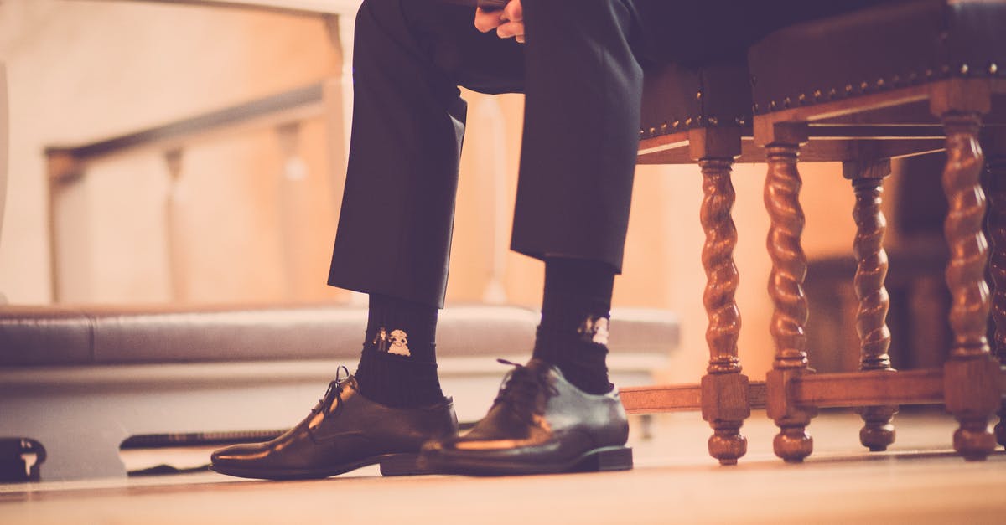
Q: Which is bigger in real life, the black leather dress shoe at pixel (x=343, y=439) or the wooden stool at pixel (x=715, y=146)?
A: the wooden stool
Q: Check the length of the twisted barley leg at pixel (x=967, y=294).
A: 0.37 meters
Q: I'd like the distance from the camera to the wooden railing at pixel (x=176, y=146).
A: 4.45 meters
